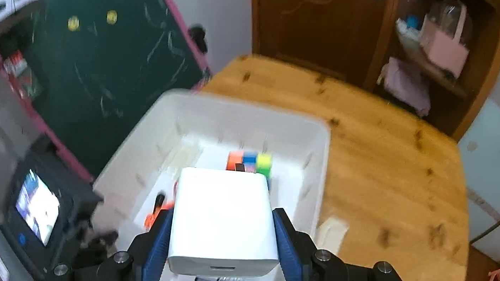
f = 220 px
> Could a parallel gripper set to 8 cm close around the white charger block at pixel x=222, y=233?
Yes.
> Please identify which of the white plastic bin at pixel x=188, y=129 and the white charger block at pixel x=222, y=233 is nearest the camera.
white charger block
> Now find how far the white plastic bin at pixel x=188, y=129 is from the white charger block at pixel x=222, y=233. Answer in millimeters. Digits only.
286
